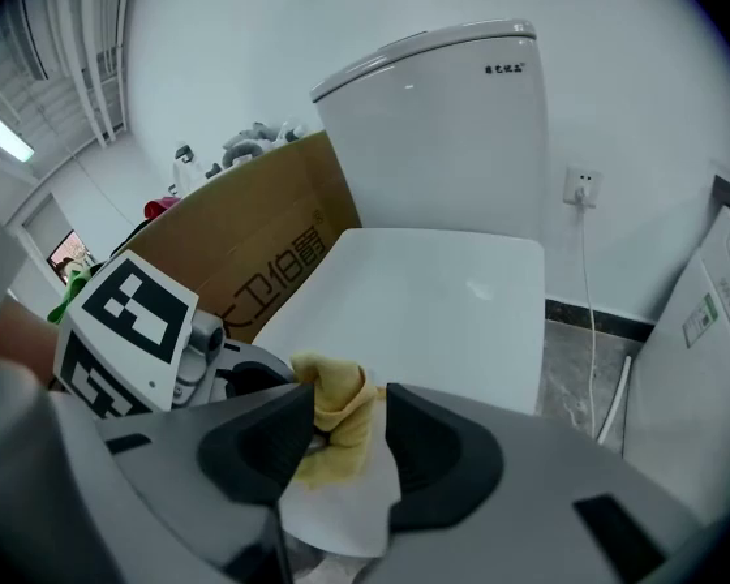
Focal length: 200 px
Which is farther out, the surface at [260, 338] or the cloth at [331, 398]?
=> surface at [260, 338]
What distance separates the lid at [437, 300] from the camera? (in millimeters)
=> 241
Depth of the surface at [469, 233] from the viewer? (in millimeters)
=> 284
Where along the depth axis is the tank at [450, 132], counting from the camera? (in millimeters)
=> 222
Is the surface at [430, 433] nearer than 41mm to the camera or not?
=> no
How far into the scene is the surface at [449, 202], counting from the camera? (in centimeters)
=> 30.4
